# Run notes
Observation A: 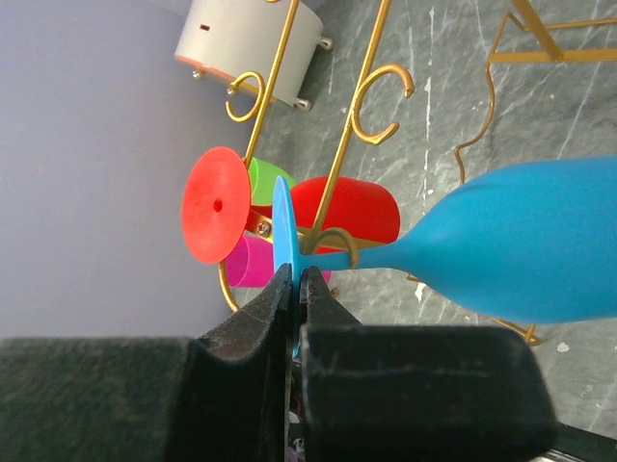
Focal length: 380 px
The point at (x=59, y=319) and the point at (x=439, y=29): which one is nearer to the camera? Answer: the point at (x=439, y=29)
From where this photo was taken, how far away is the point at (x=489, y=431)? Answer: ~0.029 metres
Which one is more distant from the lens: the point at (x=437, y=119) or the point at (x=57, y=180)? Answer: the point at (x=57, y=180)
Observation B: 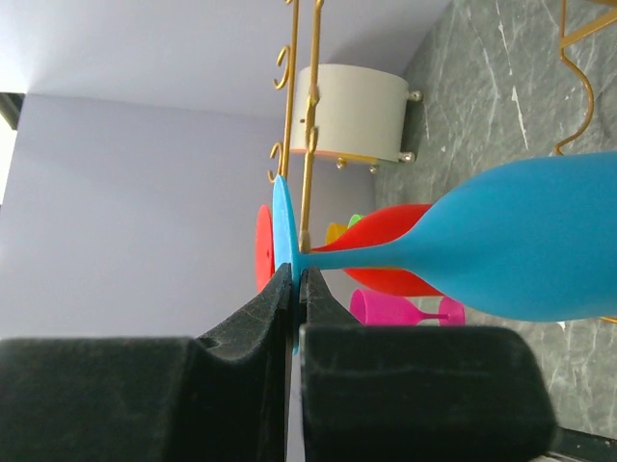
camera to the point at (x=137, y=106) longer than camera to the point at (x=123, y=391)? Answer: yes
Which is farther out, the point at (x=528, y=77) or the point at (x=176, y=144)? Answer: the point at (x=176, y=144)
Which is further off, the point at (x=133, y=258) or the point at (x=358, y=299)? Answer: the point at (x=133, y=258)
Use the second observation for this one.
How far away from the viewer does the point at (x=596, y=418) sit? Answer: ~0.378 metres
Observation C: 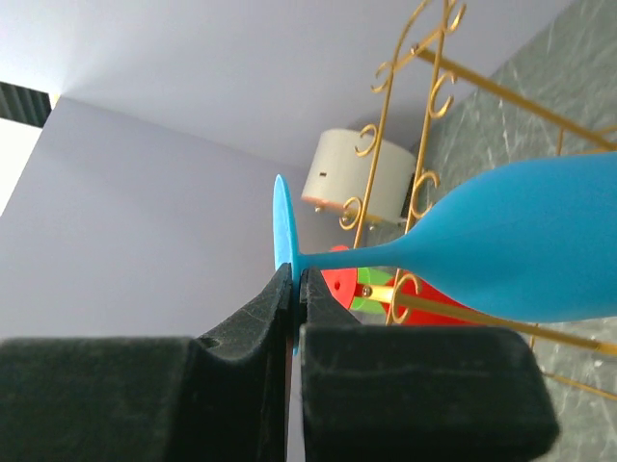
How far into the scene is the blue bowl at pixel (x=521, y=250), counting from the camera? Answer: ~0.149 metres
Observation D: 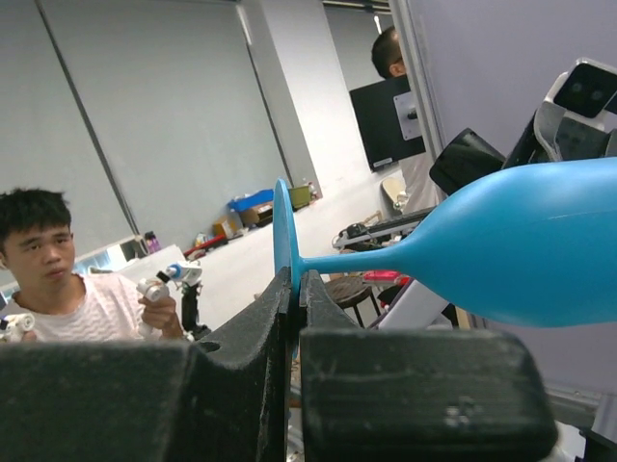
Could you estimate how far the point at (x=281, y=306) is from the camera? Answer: ~0.102 metres
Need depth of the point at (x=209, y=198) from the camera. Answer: ~2.862 metres
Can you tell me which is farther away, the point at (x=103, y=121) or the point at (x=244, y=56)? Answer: the point at (x=244, y=56)
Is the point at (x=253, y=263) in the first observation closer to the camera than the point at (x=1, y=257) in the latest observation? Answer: yes
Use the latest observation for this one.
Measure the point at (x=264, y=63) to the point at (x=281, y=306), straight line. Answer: ~3.462 metres
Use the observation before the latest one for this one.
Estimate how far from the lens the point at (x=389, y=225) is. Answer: ~0.910 metres
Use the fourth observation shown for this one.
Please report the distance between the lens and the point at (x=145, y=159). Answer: ~2.549 metres
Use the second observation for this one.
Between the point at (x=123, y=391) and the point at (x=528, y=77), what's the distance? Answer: ~0.594 metres
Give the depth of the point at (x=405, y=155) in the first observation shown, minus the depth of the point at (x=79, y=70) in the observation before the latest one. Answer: -0.304 metres
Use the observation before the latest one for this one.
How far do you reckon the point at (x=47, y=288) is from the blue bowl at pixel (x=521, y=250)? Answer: ~0.925 metres
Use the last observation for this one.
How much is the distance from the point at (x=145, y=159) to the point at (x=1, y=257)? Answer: ~1.697 metres
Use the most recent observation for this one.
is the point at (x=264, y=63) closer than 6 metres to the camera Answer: yes
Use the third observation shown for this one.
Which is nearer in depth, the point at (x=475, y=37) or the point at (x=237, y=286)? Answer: the point at (x=475, y=37)
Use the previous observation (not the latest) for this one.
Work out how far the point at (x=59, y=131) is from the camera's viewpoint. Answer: ~0.920 metres
